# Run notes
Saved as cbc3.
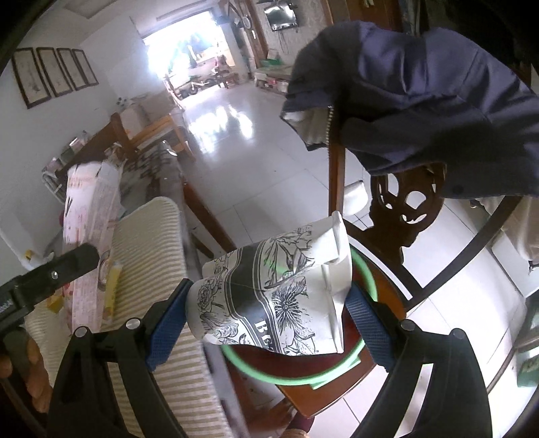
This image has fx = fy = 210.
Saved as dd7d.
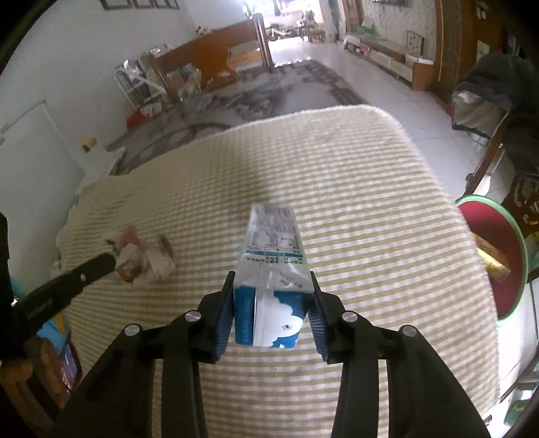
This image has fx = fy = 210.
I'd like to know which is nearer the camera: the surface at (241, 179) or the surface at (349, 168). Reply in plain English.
In this photo, of the surface at (241, 179) and the surface at (349, 168), the one closer to the camera is the surface at (349, 168).

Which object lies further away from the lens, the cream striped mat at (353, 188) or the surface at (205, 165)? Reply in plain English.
Between the cream striped mat at (353, 188) and the surface at (205, 165), the one lying at greater depth is the surface at (205, 165).

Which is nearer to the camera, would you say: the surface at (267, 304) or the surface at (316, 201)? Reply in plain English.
For the surface at (267, 304) versus the surface at (316, 201), closer to the camera is the surface at (267, 304).

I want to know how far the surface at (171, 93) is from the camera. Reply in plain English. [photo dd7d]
The camera's distance to the surface at (171, 93) comes out to 57.7 cm.

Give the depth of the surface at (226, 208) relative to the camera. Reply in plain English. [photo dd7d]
The surface at (226, 208) lies at roughly 25.8 cm from the camera.

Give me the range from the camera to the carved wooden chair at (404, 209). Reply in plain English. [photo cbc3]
In camera coordinates, the carved wooden chair at (404, 209) has a depth of 34.5 cm.

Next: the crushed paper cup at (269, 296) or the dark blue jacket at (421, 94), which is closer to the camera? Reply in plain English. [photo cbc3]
Between the crushed paper cup at (269, 296) and the dark blue jacket at (421, 94), the one closer to the camera is the crushed paper cup.

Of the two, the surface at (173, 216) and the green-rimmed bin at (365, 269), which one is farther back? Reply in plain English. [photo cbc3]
Between the surface at (173, 216) and the green-rimmed bin at (365, 269), the more distant from the lens is the surface at (173, 216).

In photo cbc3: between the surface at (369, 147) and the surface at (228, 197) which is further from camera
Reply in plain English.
Between the surface at (369, 147) and the surface at (228, 197), the greater distance from the camera belongs to the surface at (228, 197).

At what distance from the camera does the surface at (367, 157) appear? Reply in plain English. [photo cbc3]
Looking through the camera, the surface at (367, 157) is about 34.3 cm away.

